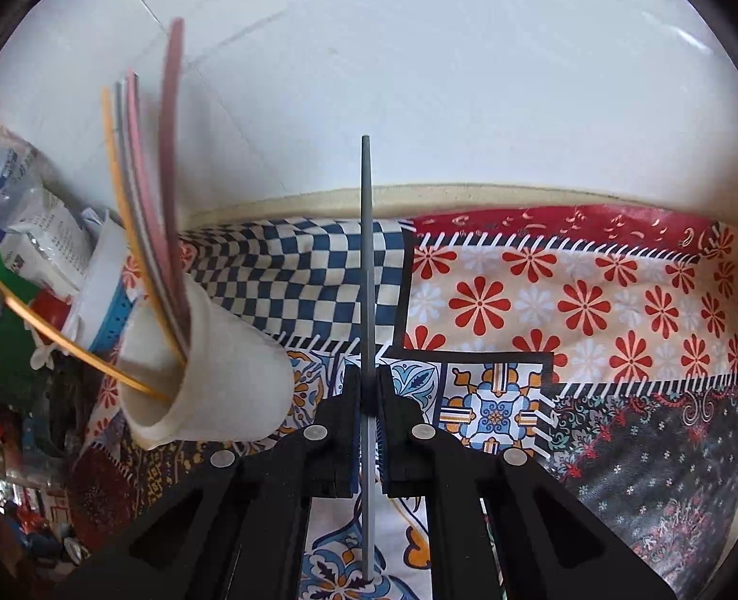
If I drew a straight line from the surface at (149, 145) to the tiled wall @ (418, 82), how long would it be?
Around 20.7 centimeters.
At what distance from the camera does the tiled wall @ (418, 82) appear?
Around 11.1 centimeters.
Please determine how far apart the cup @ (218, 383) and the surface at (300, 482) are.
Around 8.6 centimeters.
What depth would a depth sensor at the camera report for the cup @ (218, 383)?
Around 12.4 centimeters.
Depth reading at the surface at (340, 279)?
Around 21.8 centimeters.
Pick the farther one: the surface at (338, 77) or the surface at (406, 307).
The surface at (406, 307).
